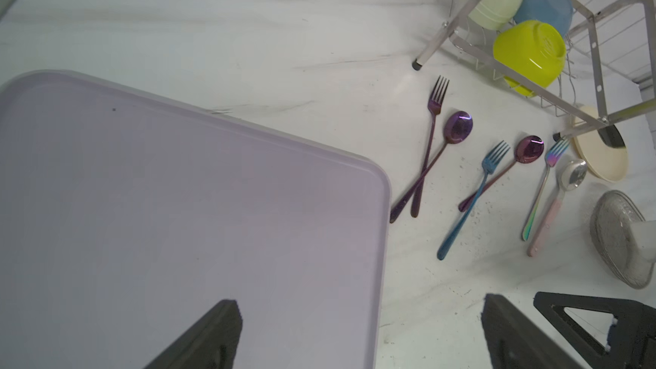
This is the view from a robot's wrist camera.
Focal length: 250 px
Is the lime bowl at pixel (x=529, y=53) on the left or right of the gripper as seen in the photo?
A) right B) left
A
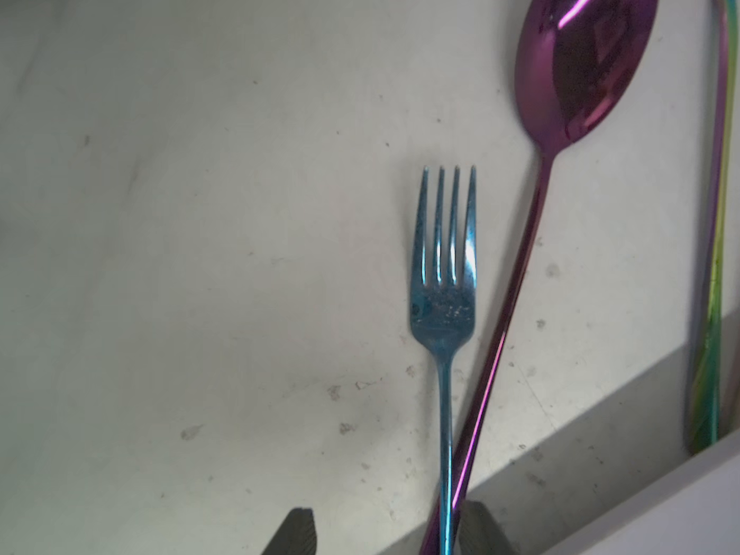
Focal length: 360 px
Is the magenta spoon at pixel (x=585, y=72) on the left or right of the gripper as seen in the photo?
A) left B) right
B
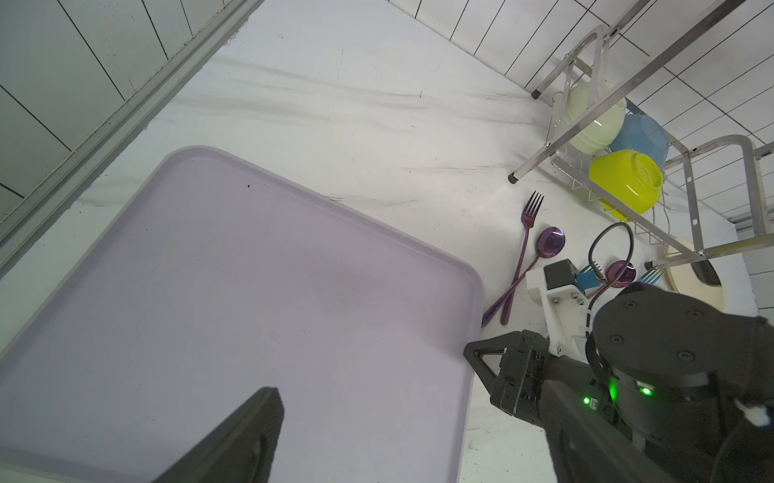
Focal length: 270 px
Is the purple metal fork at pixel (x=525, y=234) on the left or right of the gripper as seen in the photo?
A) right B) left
A
